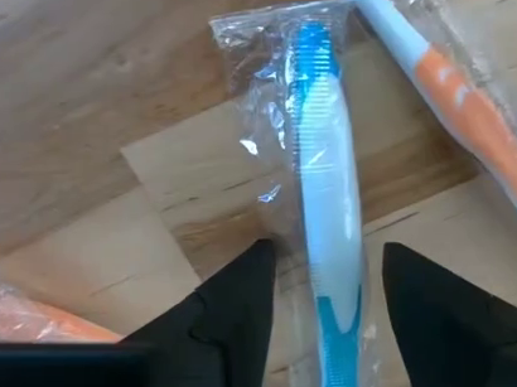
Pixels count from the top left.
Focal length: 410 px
From the camera's view, which side of the orange toothbrush located at (502,150), left or right, is nearer to the gripper? Left
From the camera's view, is it false that the orange toothbrush located at (502,150) is to the right of the gripper? No
